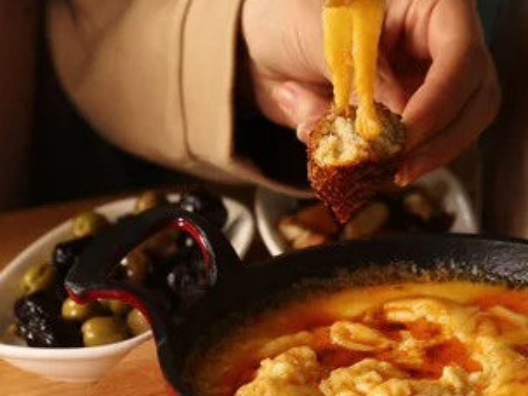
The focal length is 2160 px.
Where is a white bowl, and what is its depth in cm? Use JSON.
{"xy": [429, 181], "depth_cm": 96.1}
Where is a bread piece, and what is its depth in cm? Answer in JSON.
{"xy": [353, 160], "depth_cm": 79.9}
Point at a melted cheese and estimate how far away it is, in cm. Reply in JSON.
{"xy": [426, 367], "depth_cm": 76.8}
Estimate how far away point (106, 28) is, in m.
1.06
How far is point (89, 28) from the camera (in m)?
1.08
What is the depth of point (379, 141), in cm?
80.4
